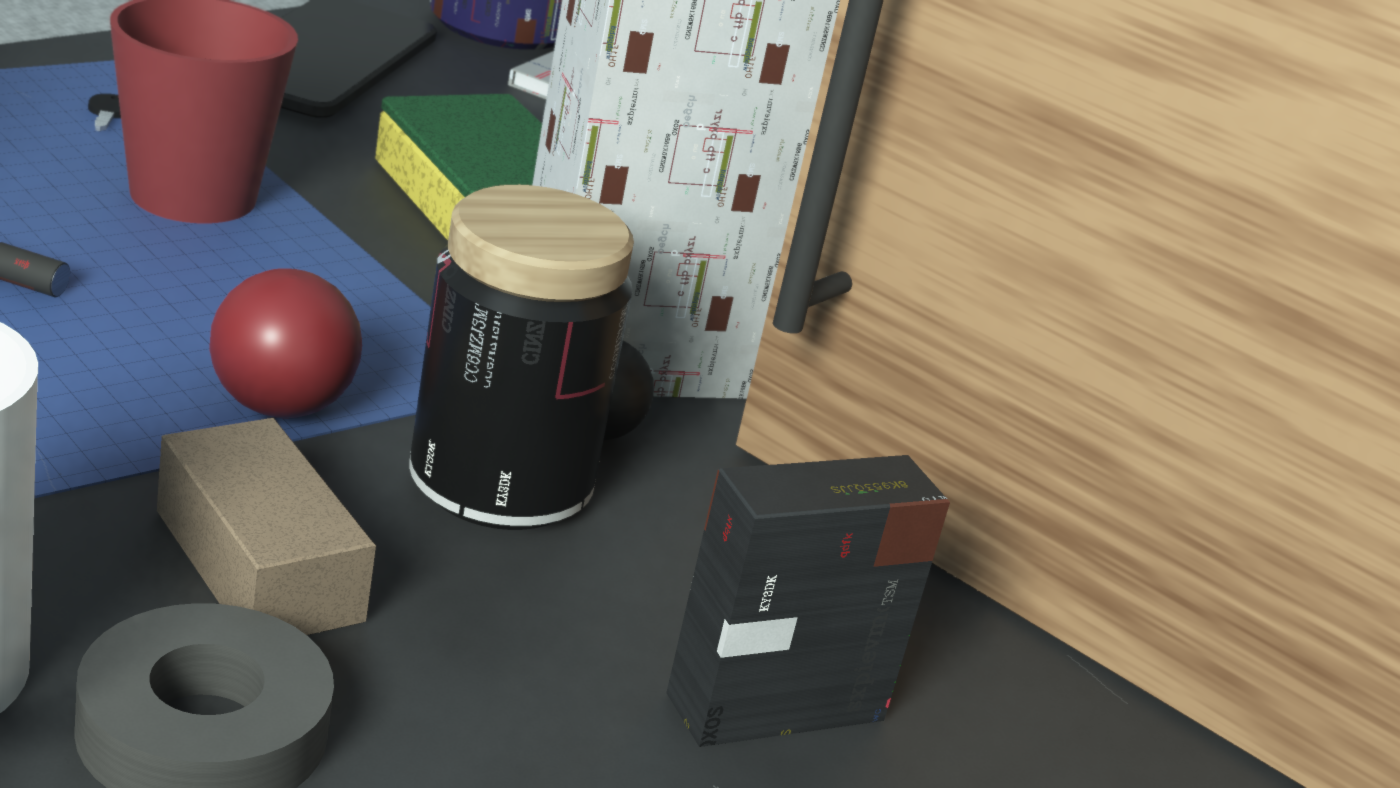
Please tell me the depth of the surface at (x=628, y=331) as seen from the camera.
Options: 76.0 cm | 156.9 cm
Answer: 76.0 cm
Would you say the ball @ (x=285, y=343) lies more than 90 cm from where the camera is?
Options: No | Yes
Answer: No
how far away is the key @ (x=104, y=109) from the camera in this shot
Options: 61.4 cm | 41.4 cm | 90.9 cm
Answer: 90.9 cm
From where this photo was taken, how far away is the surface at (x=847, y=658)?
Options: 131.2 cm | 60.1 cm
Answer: 60.1 cm
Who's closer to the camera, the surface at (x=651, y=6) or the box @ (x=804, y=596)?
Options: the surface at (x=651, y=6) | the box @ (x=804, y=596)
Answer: the box @ (x=804, y=596)
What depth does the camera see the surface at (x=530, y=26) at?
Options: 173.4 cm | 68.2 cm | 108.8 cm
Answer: 108.8 cm
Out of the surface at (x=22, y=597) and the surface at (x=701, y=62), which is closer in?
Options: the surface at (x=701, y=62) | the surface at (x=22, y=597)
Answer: the surface at (x=22, y=597)
